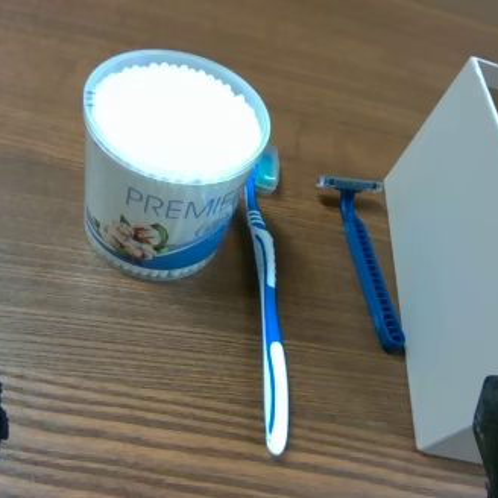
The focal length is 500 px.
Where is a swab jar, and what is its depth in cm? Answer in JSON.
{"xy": [178, 125], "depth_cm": 20.8}
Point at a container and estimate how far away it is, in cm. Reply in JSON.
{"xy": [158, 216], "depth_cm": 20.8}
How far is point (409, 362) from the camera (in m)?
0.258
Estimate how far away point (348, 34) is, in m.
0.476
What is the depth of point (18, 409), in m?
0.198
